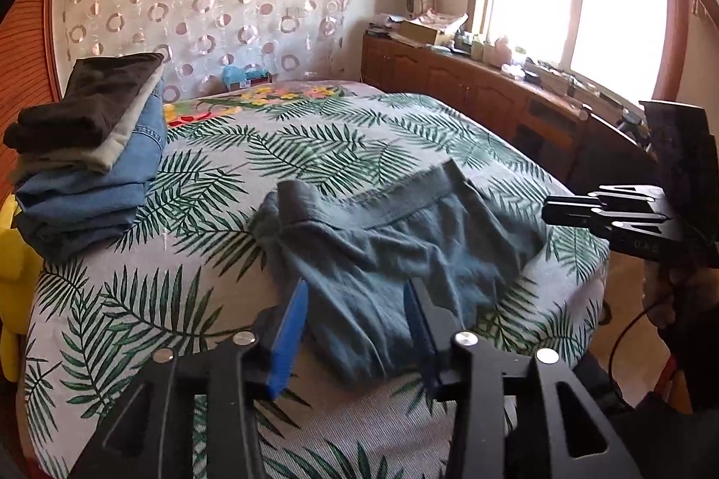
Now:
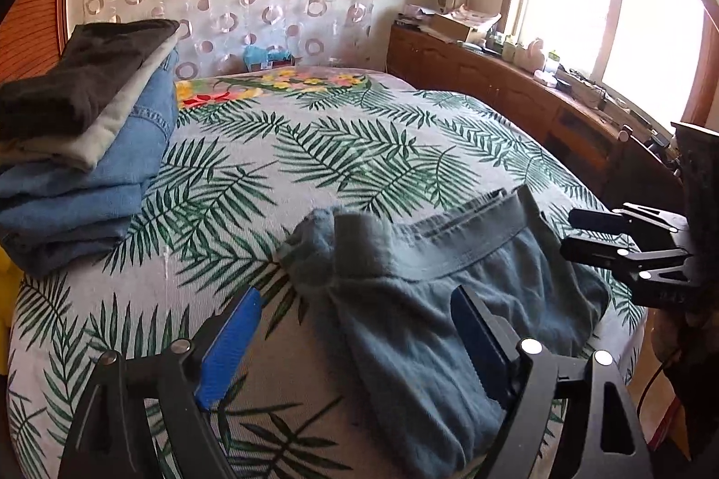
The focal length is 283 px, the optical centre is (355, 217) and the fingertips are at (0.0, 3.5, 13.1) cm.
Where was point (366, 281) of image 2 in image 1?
[297, 224]
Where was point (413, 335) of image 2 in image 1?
[337, 265]
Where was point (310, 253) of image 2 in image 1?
[265, 216]
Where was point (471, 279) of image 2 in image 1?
[393, 231]
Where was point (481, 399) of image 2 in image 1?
[393, 312]
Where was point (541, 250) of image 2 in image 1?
[465, 209]
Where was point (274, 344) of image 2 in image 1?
[242, 285]
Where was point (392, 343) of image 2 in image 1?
[322, 272]
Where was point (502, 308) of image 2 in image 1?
[419, 251]
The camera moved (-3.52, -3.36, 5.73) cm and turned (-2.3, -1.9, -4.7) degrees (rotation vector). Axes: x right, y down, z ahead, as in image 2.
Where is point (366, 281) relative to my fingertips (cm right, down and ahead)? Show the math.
In image 1: (297, 224)
Lens distortion: small
With the camera's turn undone = (297, 224) rotated by (2.3, 1.9, 4.7) degrees = (307, 208)
Parallax in y = 208 - 281 = -73 px
Pixels from centre = 208 - 217 = -9 px
Depth = (focal length · move down - pixels from centre · move ahead) / parallax = (283 · (-3.36) - (-9) · 5.73) / (-73) = (-950.88 - (-51.57)) / (-73) = -899.31 / (-73) = 12.3 cm
Right of the camera = (x - centre x) · depth / focal length = (366 - 355) · 12.3 / 283 = 0.5 cm
Down from the camera = (y - centre y) · depth / focal length = (281 - 217) · 12.3 / 283 = 2.8 cm
From the fingertips = (right, down, depth) - fingertips = (0.5, 2.8, 12.3) - (0.0, 3.5, 13.1) = (0.5, -0.7, -0.8) cm
Would closing now pinch that exact spot? yes
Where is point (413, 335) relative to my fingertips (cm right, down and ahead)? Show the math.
In image 1: (337, 265)
Lens distortion: too large to triangulate
Estimated depth ≈ 12.4 cm
Right of the camera ≈ 2.8 cm
Down from the camera ≈ 5.6 cm
From the fingertips = (right, down, depth) - fingertips = (2.8, 5.6, 12.4) - (0.0, 3.5, 13.1) = (2.8, 2.1, -0.7) cm
Would closing now pinch that exact spot? no
